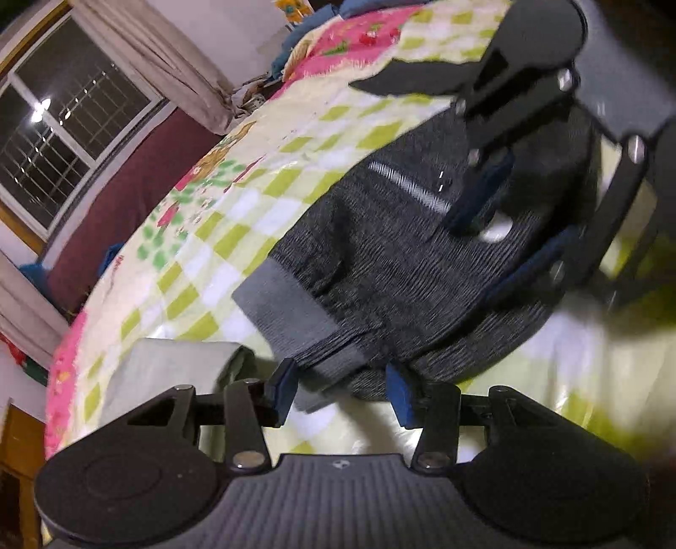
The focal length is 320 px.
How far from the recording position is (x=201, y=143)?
69.51 inches

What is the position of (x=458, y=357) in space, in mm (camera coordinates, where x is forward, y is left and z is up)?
(151, -60, -33)

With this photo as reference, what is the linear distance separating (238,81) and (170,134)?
2.186 feet

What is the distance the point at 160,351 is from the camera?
26.3 centimetres

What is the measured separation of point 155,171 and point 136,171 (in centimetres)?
13.7

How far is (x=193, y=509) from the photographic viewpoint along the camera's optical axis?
4.3 cm

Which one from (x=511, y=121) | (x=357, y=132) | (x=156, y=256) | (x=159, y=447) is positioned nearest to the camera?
(x=159, y=447)

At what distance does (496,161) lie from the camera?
0.13m

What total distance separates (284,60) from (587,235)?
5.630 ft

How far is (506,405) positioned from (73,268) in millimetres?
2356

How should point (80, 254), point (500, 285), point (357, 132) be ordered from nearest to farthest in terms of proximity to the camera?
point (500, 285) → point (357, 132) → point (80, 254)

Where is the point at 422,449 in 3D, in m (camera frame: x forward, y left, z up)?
(0.063, -0.018, -0.035)

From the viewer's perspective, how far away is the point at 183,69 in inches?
58.20

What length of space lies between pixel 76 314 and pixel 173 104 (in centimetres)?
151.8

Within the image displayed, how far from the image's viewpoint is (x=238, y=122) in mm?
1731

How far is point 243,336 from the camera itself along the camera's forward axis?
261mm

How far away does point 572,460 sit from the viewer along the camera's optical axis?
48mm

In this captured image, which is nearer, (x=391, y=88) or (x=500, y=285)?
(x=500, y=285)

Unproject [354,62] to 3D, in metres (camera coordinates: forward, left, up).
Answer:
(0.679, -0.036, 0.615)

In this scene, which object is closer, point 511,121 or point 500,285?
point 511,121

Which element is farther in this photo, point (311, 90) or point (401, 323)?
point (311, 90)

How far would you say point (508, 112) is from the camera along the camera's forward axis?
0.366 feet

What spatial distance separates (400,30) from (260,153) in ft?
1.70
